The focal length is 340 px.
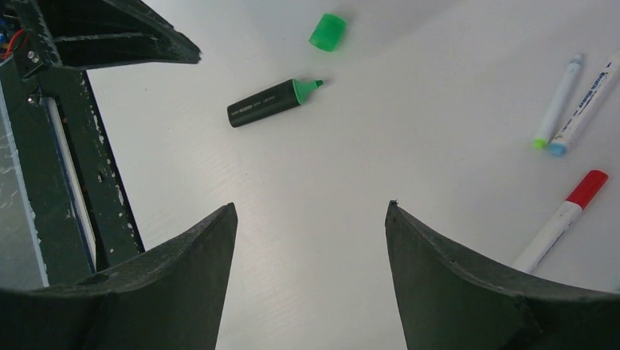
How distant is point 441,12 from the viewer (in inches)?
12.07

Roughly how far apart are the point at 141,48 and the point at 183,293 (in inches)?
7.14

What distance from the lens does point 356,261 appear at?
29.4 cm

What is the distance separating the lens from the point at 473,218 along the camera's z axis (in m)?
0.273

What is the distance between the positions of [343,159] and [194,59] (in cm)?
15.0

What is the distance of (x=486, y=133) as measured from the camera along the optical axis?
28.0 centimetres

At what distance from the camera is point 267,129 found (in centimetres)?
33.8

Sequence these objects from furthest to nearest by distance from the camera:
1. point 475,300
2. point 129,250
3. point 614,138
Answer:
point 129,250 > point 614,138 > point 475,300

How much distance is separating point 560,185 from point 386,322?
0.174 metres

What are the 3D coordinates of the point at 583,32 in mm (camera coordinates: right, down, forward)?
(221, -115, 271)

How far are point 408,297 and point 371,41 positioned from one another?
267mm

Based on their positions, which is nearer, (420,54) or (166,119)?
(420,54)

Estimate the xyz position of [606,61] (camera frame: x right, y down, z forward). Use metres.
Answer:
(0.232, -0.089, 0.263)

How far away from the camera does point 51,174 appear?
15.85 inches

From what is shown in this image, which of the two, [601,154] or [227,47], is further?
[227,47]

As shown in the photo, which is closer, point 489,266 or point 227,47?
point 489,266

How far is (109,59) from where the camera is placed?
21.2 centimetres

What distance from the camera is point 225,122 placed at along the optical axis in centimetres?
35.3

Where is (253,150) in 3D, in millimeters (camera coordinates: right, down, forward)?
(-55, -24, 338)

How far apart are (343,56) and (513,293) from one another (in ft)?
0.972

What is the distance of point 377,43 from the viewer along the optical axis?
31.9cm

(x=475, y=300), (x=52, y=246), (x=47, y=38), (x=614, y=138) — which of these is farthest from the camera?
(x=52, y=246)

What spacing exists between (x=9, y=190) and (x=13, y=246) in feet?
0.228
